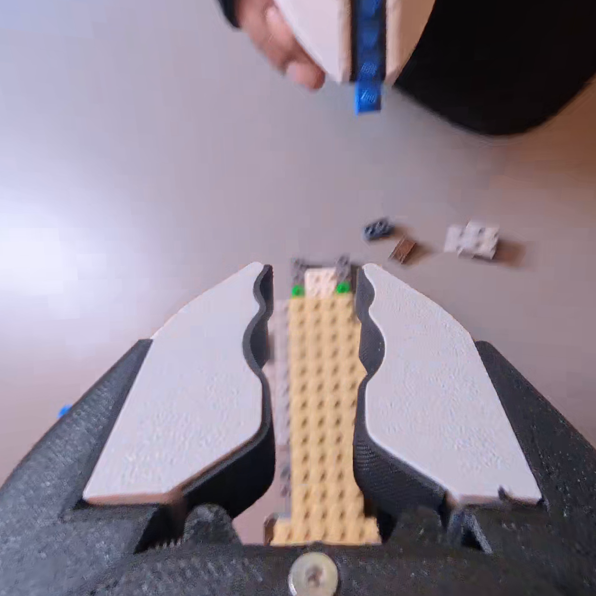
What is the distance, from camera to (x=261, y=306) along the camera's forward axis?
0.106 metres

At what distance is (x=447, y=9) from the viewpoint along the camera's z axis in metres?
0.242

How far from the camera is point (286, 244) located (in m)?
0.242

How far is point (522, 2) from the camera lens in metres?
0.234

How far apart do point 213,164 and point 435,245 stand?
0.478 ft

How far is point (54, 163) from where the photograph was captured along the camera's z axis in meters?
0.279

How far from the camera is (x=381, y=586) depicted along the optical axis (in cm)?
4.9

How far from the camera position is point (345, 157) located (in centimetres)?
25.0

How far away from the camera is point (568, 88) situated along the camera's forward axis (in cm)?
22.5

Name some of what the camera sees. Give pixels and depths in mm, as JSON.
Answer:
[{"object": "thin blue plate", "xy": [368, 52], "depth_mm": 125}, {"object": "long tan brick model", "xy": [322, 391], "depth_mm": 201}]

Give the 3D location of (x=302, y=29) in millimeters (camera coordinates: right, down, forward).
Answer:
(2, -84, 127)

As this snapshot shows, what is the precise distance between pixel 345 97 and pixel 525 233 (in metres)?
0.138

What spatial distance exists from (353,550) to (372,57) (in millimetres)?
130

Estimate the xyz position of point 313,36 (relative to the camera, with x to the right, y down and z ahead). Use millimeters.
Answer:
(5, -81, 126)
